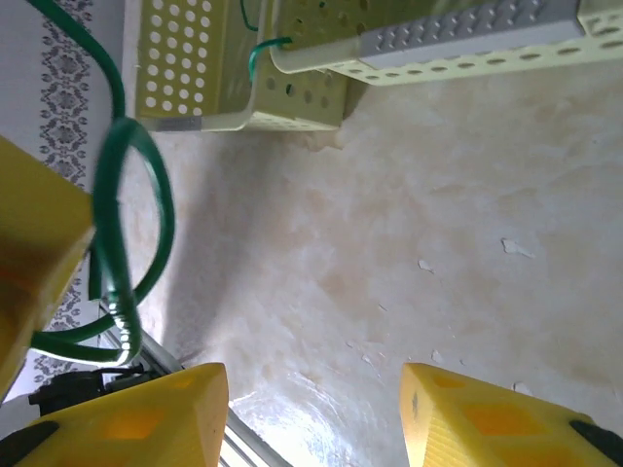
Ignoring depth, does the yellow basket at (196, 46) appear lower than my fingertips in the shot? no
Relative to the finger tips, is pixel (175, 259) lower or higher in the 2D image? higher
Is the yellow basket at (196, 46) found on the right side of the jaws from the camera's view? no
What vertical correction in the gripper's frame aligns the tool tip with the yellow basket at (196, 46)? up: 8.0 centimeters
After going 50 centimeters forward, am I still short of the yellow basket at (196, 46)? no
